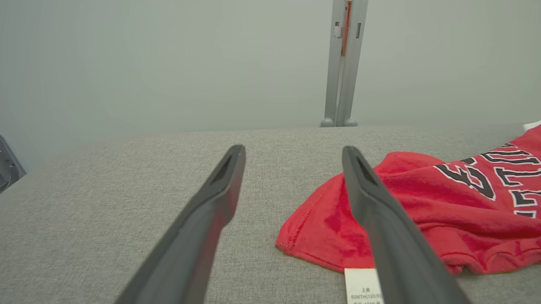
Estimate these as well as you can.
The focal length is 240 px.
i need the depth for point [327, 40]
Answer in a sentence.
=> The depth of point [327, 40] is 58.8 cm.
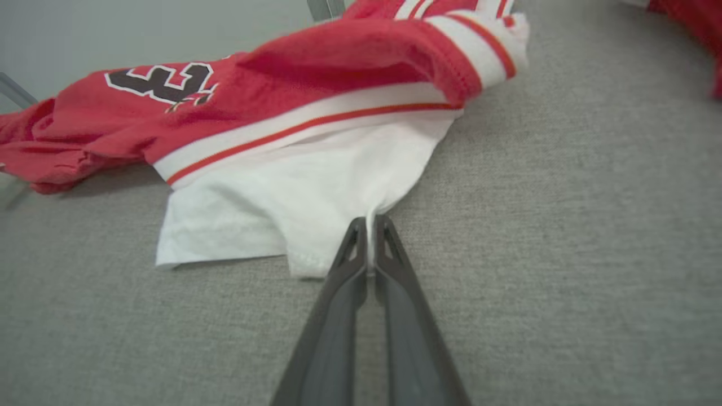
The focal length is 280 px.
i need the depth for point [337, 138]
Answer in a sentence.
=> The depth of point [337, 138] is 13.3 cm.
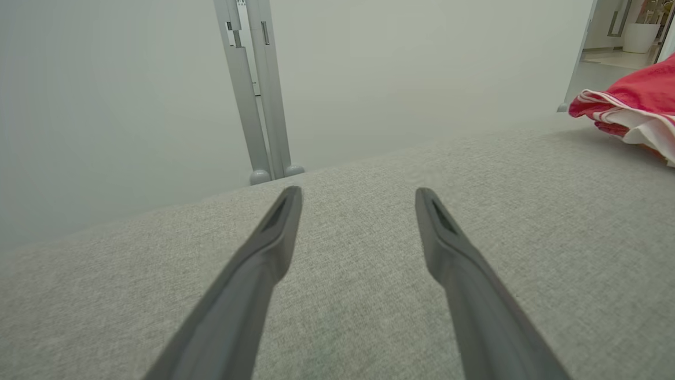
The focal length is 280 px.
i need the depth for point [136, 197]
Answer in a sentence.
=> The depth of point [136, 197] is 50.1 cm.
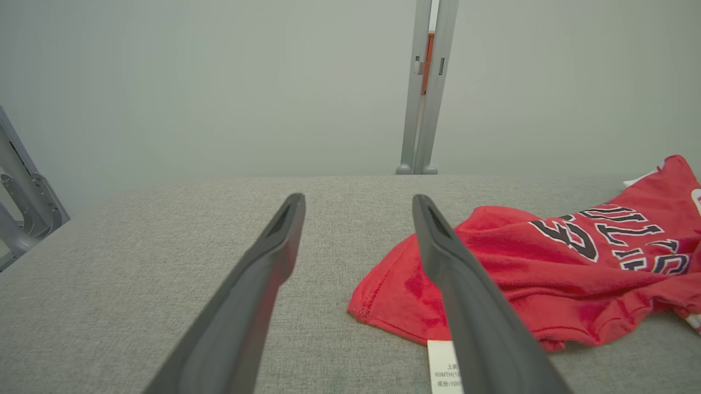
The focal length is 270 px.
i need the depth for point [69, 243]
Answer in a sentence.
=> The depth of point [69, 243] is 27.3 cm.
